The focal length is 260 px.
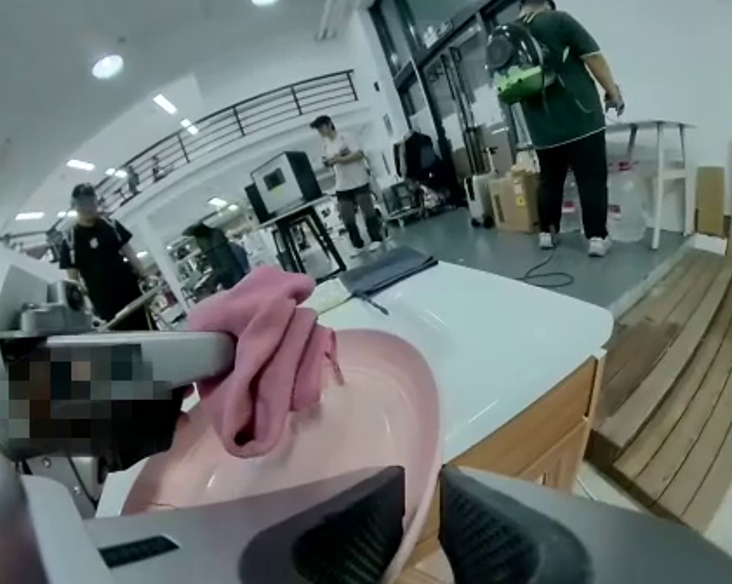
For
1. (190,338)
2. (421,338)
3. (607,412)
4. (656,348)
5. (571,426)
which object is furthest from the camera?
(656,348)

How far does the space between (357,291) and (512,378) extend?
0.954 feet

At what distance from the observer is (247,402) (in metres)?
0.140

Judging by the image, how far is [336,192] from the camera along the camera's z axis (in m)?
2.939

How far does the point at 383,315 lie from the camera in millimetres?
344

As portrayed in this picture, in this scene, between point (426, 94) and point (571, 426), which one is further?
point (426, 94)

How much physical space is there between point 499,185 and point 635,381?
1.942 metres

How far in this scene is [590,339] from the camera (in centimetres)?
15.6

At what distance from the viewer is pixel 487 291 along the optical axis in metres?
0.284

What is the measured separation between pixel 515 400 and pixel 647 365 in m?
0.953

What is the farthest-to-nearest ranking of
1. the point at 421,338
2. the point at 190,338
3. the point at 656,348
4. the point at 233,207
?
the point at 233,207 > the point at 656,348 > the point at 421,338 > the point at 190,338

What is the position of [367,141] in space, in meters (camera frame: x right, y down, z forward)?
(-0.048, -2.829, 4.838)

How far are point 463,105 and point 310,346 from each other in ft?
13.503

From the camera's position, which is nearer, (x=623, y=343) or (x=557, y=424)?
(x=557, y=424)

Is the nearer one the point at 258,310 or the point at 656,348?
the point at 258,310

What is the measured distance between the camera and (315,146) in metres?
4.758

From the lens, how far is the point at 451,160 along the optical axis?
12.578ft

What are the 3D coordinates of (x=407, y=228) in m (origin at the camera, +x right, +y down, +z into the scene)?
(0.592, -0.944, 3.883)

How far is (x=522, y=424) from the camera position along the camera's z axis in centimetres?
14.2

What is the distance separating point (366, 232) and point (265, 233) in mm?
1753

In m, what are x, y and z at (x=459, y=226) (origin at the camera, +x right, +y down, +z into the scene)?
(1.027, -0.761, 2.859)

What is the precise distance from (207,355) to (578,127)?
177.5 centimetres

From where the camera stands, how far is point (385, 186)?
4853mm
